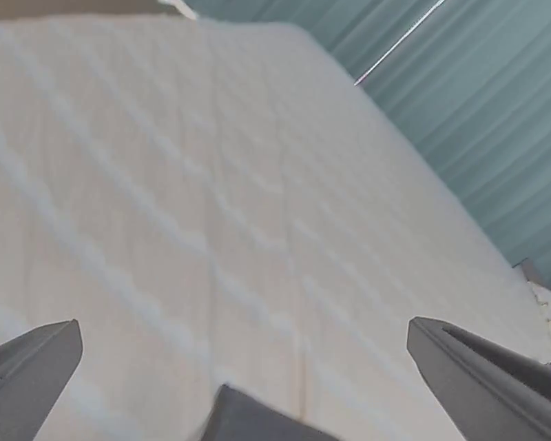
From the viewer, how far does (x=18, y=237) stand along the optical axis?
19.5 centimetres

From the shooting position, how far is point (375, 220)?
621 mm

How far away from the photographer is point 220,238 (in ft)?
1.081

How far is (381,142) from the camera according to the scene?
0.993 m

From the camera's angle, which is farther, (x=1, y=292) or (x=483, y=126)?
(x=483, y=126)

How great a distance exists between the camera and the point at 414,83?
147.4cm

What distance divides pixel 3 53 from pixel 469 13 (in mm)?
1639

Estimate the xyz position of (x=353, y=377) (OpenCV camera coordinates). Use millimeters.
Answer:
(81, 164, 360)

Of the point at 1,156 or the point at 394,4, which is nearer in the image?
the point at 1,156

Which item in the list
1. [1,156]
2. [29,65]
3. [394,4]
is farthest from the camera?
[394,4]

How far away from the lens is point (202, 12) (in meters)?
1.593

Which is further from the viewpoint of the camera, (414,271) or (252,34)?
(252,34)

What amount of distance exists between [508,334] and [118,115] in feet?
3.301

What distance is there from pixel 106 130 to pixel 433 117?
1562mm

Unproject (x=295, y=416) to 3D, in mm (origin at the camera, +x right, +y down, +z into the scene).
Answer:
(18, 163, 284)

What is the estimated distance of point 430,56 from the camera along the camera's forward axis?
1.392m

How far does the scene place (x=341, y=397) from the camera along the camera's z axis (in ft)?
1.096

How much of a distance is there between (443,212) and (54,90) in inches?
41.93

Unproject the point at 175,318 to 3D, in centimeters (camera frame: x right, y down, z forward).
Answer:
(-7.1, 7.3, 25.4)

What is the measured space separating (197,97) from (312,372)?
0.346m

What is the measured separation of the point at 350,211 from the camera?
1.857 feet

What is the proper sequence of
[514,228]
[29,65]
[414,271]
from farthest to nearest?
1. [514,228]
2. [414,271]
3. [29,65]

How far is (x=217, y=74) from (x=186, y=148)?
0.686 feet
